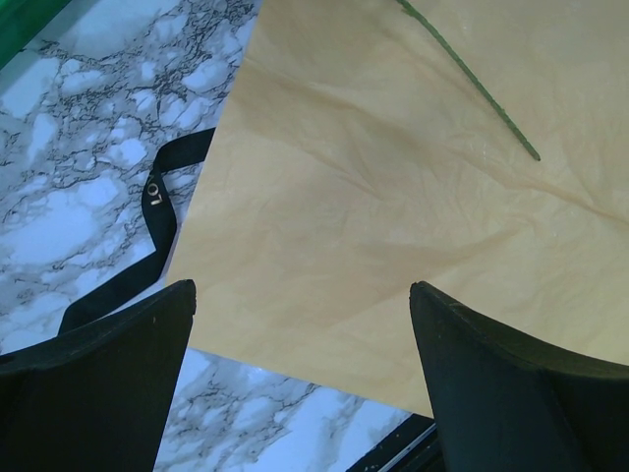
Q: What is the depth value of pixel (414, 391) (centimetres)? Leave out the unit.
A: 37.8
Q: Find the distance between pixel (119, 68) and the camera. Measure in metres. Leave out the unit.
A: 0.317
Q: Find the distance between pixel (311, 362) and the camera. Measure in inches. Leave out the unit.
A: 14.3
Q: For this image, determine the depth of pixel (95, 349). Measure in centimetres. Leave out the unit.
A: 8.4
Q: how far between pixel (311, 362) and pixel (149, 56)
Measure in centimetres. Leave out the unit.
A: 30.3
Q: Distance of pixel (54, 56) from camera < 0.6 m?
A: Yes
